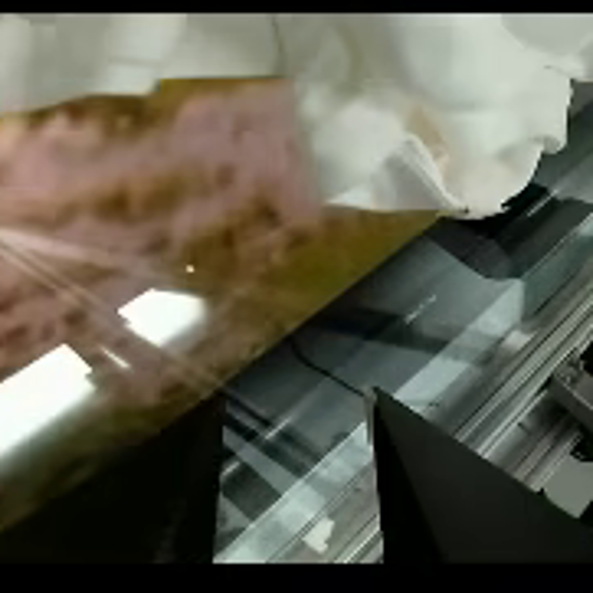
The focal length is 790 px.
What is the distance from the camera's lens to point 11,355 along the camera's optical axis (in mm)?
269

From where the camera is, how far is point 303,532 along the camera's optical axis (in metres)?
0.413

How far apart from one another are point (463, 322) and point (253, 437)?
15.6 cm

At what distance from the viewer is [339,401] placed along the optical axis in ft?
1.375

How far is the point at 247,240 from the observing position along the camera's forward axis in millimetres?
332

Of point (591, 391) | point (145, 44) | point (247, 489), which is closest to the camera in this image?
point (145, 44)

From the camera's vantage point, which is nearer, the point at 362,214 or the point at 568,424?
the point at 362,214

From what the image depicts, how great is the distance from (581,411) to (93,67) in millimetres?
425

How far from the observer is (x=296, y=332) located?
0.386m

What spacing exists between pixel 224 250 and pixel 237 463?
0.381 feet

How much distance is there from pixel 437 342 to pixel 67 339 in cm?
24.0

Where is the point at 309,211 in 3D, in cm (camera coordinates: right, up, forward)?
(0.6, 3.8, 35.3)

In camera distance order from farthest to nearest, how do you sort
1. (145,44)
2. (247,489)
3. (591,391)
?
1. (591,391)
2. (247,489)
3. (145,44)

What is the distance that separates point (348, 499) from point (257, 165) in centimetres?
21.3

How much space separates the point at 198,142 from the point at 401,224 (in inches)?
6.07

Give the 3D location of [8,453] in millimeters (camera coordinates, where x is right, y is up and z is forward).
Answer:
(-105, -57, 286)

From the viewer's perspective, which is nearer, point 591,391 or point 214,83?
point 214,83

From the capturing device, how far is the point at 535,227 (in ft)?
1.717

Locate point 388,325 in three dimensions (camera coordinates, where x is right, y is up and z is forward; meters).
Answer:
(0.051, -0.017, 0.441)

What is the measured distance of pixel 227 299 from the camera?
0.339 metres

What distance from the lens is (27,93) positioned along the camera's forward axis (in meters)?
0.235

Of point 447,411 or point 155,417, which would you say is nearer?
point 155,417

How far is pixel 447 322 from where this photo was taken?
1.525 feet
